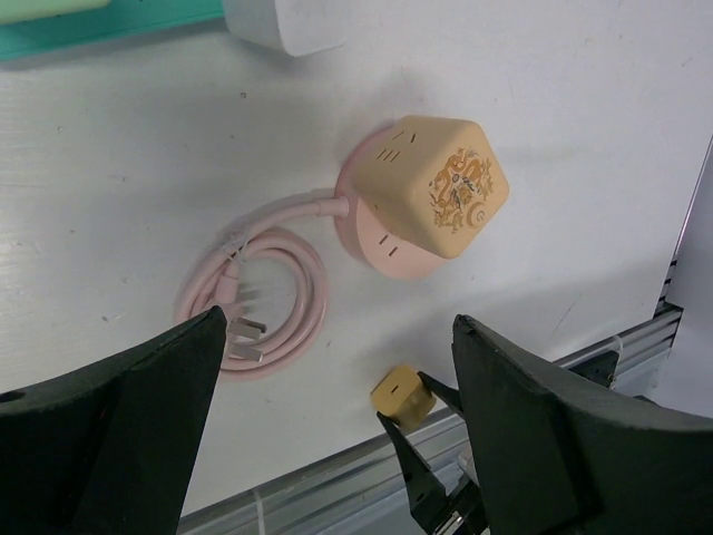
[request] Is the white charger at (293, 27) down or up from the yellow plug at (402, 398), going by the image?
[reply] up
[request] Check this for me: is the yellow plug at (402, 398) narrower than 2 centimetres?
[reply] nope
[request] Keeping the yellow plug at (402, 398) where it is, which way must the white charger at (293, 27) be moved to reach it, right or left?
[reply] right
